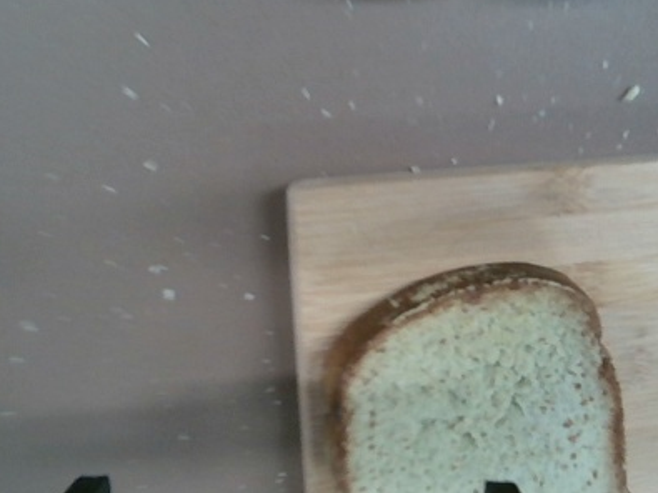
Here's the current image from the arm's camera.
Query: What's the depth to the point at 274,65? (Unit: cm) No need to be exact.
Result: 21 centimeters
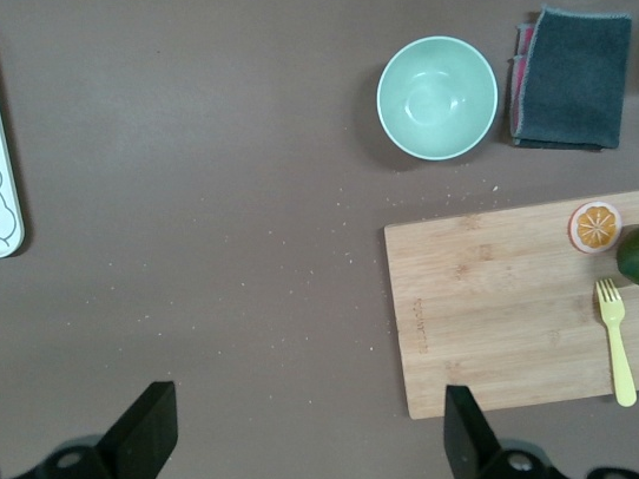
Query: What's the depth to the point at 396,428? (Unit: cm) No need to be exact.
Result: 57 centimeters
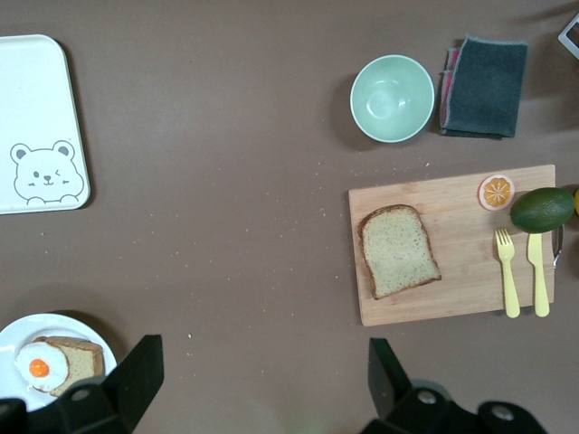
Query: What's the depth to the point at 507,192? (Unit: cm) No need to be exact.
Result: 55 centimeters
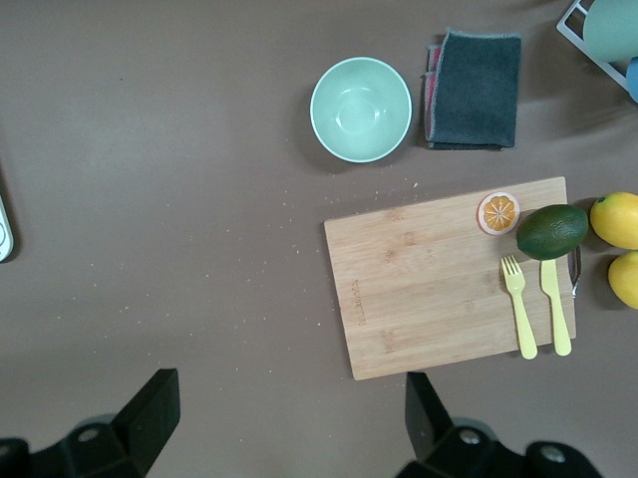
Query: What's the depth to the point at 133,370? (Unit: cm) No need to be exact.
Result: 57 centimeters
